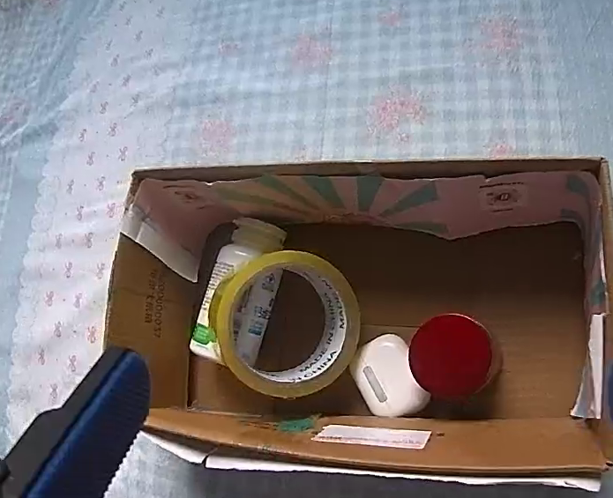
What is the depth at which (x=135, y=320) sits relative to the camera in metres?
0.370

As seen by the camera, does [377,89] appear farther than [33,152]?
No

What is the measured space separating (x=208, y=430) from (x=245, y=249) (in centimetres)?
13.3

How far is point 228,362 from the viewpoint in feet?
1.082

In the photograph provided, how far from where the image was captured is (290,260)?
342 mm

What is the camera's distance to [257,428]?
324mm

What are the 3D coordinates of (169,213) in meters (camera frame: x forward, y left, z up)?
(0.400, 0.103, 0.025)

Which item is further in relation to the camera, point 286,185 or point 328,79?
point 328,79

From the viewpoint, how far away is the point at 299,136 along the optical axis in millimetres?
442

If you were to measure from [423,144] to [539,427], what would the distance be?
22.1 cm

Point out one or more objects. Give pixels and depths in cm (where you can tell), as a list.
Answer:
- red-lidded jar (455, 356): 31.4 cm
- yellow tape roll (287, 325): 40.2 cm
- bed (464, 21): 41.3 cm
- white earbud case (389, 375): 34.8 cm
- white pill bottle (228, 261)
- open cardboard box (611, 268): 24.0 cm

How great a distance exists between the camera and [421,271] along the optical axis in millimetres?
373

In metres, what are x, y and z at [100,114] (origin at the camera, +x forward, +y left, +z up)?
(0.550, 0.229, 0.141)

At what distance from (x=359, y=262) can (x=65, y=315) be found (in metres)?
0.297

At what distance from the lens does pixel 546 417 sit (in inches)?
12.31

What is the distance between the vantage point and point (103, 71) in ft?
1.867

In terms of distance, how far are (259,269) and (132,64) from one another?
345 mm
